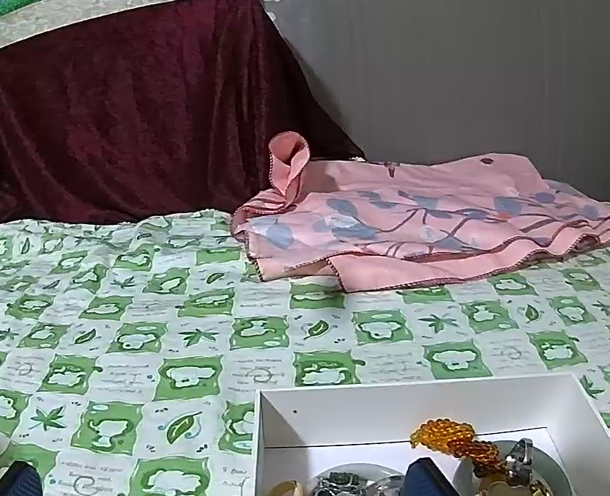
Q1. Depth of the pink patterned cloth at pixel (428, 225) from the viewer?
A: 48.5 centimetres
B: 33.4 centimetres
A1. A

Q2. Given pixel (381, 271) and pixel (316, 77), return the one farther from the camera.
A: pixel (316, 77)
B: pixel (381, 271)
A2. A

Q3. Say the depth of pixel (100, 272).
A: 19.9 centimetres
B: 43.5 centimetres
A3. B

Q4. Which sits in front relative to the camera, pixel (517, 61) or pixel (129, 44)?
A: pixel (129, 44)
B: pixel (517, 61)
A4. A

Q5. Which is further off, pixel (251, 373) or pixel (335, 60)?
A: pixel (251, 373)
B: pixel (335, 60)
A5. B

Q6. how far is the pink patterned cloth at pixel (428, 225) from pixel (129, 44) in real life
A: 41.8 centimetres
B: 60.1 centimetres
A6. A

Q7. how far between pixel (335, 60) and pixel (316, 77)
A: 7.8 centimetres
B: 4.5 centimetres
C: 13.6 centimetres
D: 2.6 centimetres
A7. B

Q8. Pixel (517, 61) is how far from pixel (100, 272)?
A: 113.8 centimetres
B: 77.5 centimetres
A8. B

